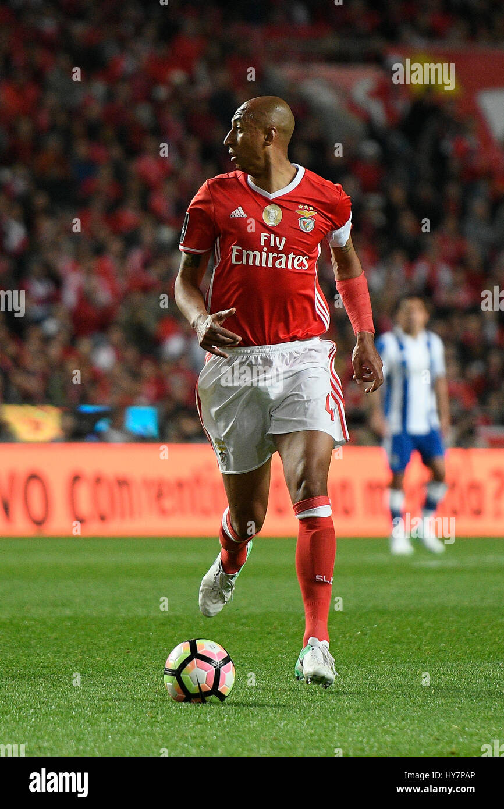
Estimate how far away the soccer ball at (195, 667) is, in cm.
823.4
